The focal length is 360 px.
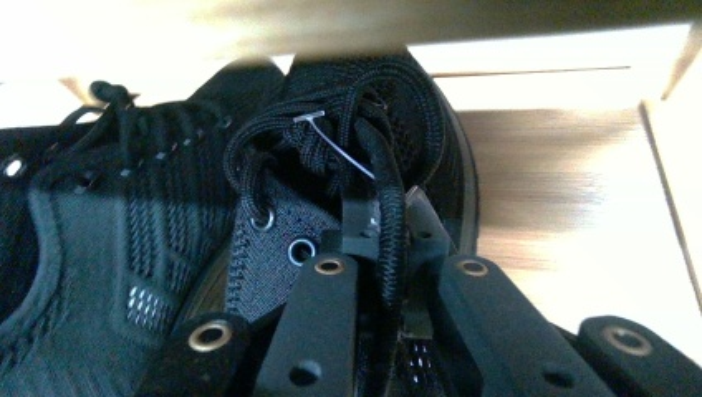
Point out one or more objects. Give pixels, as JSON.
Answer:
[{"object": "thin plastic tag pin", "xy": [336, 144]}, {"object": "laces", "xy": [384, 202]}]

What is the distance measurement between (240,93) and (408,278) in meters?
0.176

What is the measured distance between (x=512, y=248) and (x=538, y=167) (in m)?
0.056

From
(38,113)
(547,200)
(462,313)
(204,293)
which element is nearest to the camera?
(462,313)

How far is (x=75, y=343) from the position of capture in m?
0.135

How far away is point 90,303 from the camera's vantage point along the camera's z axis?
0.457 ft

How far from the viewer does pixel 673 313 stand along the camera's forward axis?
0.158 m

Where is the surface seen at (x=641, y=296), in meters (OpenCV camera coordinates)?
(0.134, 0.045, 0.164)

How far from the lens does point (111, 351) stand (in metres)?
0.138

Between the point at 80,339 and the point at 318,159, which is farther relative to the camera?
the point at 80,339

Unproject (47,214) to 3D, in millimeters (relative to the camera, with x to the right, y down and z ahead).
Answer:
(-120, 6, 141)

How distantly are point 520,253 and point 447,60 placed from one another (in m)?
0.161

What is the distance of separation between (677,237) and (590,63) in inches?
5.08

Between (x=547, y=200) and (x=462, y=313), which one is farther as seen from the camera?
(x=547, y=200)

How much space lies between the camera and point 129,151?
0.160m

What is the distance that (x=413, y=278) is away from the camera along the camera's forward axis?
0.084 m

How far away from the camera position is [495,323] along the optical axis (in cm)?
5.9

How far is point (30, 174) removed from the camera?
147mm
